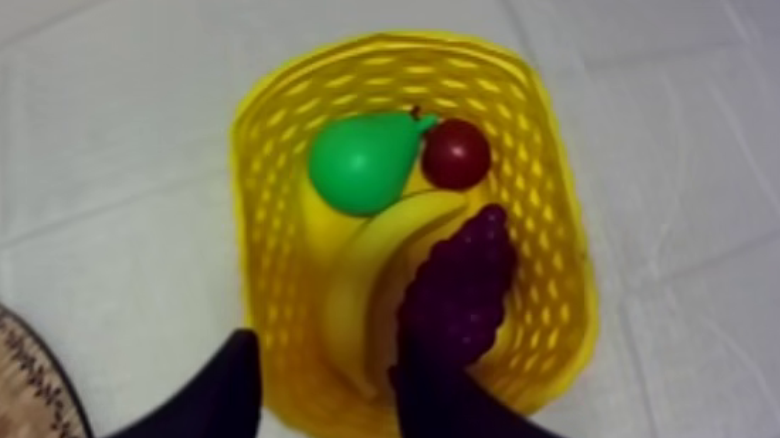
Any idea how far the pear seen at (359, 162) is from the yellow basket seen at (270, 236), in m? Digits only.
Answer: 0.07
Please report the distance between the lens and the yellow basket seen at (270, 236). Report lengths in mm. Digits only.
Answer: 310
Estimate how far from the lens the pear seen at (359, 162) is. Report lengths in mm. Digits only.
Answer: 332
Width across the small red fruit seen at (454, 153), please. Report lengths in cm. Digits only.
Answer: 5
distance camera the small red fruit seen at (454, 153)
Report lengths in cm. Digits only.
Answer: 35
